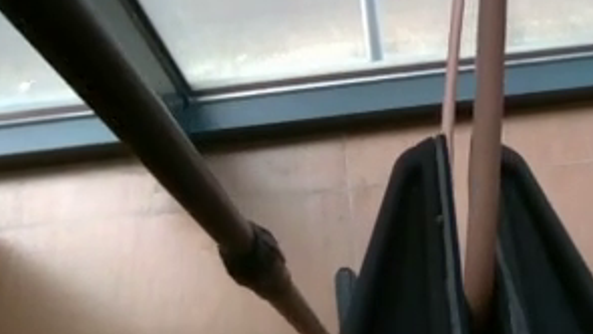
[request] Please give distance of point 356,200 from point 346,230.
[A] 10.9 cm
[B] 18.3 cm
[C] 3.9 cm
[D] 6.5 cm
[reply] [D]
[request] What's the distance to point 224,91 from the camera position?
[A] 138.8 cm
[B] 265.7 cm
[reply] [A]
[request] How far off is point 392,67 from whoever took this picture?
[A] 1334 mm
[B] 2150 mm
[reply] [A]
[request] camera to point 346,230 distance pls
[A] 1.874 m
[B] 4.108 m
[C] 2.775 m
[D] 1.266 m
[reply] [D]
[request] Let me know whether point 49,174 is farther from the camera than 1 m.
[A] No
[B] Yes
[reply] [B]
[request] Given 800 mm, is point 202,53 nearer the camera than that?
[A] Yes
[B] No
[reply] [B]
